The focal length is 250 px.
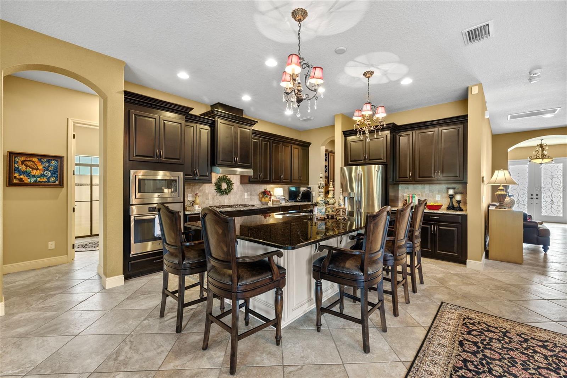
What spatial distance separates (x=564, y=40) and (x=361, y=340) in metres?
3.95

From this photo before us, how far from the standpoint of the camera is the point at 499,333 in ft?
7.00

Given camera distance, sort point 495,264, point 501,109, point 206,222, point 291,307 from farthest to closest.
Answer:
point 501,109 → point 495,264 → point 291,307 → point 206,222

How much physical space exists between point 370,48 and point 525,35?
163cm

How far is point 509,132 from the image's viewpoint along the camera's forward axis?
23.3 feet

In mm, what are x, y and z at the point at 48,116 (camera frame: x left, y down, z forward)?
(3767, -1161, 3951)

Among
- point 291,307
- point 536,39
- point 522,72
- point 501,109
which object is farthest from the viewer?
point 501,109

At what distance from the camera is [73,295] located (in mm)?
2875

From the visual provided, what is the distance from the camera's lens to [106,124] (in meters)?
3.14

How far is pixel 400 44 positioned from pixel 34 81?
5.30 m

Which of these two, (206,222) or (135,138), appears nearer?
(206,222)

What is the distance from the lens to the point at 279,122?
6.45 meters

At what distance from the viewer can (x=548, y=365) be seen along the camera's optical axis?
5.82 ft

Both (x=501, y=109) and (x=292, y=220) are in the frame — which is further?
(x=501, y=109)

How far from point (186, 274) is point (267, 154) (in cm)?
414

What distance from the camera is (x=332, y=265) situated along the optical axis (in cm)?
205

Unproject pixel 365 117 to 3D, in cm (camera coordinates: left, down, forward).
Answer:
(-120, -105, 362)

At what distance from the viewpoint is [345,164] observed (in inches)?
221

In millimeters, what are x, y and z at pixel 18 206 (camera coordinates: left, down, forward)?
(3985, 258, 3705)

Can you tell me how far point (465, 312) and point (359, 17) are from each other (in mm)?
3134

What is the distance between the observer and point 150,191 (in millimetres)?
3574

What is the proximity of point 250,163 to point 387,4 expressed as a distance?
3719 millimetres
